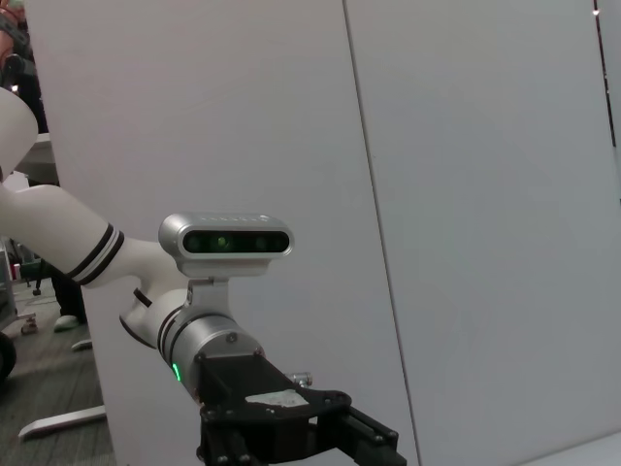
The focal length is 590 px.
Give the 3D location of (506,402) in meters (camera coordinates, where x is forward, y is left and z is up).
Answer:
(0.814, -0.261, -0.231)

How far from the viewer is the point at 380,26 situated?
28.86 inches

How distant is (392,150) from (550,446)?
0.473m

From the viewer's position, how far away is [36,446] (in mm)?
1839

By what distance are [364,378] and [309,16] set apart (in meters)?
0.454

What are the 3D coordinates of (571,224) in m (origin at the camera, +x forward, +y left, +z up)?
(0.821, -0.353, 0.013)

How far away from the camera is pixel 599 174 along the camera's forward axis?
2.714 ft

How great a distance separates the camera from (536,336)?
0.819 m

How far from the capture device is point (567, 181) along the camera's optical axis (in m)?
0.815

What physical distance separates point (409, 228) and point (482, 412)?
0.274 metres

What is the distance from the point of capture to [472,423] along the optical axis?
2.630ft

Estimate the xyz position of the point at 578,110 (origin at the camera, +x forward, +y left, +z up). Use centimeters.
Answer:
(81.2, -35.8, 17.0)

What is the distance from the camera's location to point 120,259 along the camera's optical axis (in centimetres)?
50.0

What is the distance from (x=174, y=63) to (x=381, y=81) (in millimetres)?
252

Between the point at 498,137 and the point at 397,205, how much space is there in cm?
16.8

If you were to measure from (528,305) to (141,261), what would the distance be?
54.2 centimetres

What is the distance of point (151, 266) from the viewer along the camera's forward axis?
509 mm

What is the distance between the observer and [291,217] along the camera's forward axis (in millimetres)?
717
